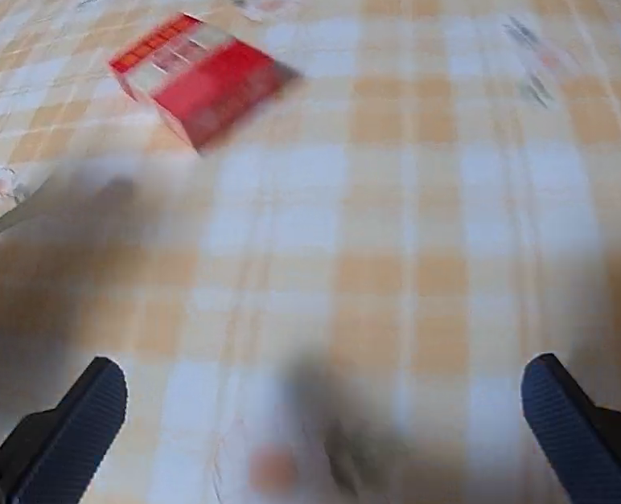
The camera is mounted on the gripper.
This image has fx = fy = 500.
> closer to camera: point (x=566, y=193) or point (x=432, y=456)?
Point (x=432, y=456).
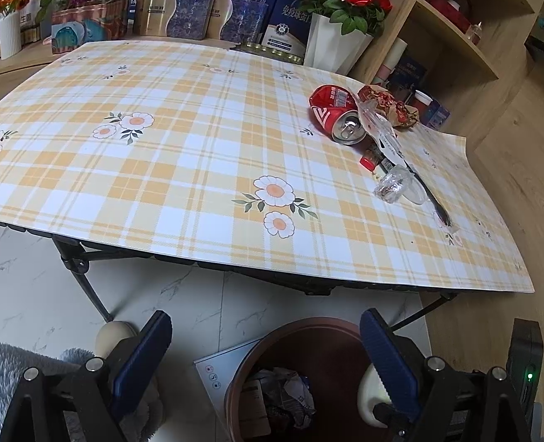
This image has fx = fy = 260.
> closer to camera: point (x=398, y=156) or point (x=479, y=188)?
Point (x=398, y=156).
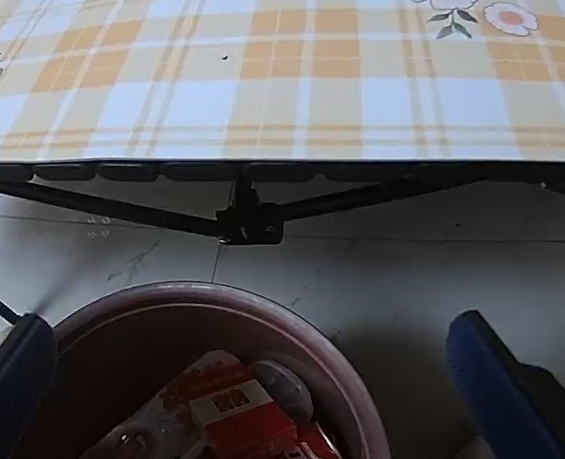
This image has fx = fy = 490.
> closer to camera: point (x=193, y=449) or point (x=406, y=449)?
Point (x=193, y=449).
